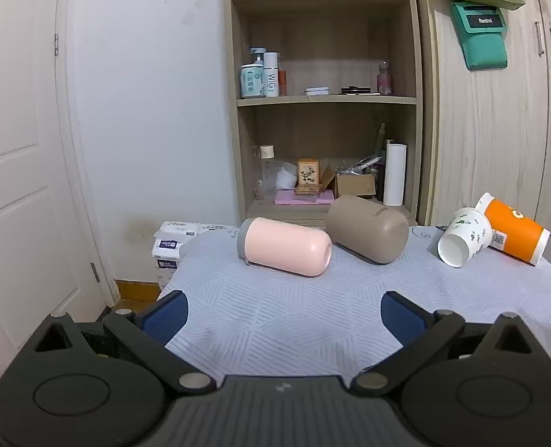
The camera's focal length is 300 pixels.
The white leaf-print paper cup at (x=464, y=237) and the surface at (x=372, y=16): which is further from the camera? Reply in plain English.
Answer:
Seen from the camera, of the white leaf-print paper cup at (x=464, y=237) and the surface at (x=372, y=16) the further one is the surface at (x=372, y=16).
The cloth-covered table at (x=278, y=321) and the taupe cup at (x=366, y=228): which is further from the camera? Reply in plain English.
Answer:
Seen from the camera, of the cloth-covered table at (x=278, y=321) and the taupe cup at (x=366, y=228) the further one is the taupe cup.
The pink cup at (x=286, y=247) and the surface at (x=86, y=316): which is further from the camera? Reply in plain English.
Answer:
Seen from the camera, of the pink cup at (x=286, y=247) and the surface at (x=86, y=316) the further one is the surface at (x=86, y=316).
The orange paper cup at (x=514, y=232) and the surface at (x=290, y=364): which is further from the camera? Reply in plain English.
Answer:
Seen from the camera, of the orange paper cup at (x=514, y=232) and the surface at (x=290, y=364) the further one is the orange paper cup at (x=514, y=232).
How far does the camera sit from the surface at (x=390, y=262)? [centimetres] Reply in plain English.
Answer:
The surface at (x=390, y=262) is at a depth of 40.0 centimetres.
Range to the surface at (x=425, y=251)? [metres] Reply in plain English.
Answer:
From where the picture was taken, the surface at (x=425, y=251) is about 0.418 metres away.
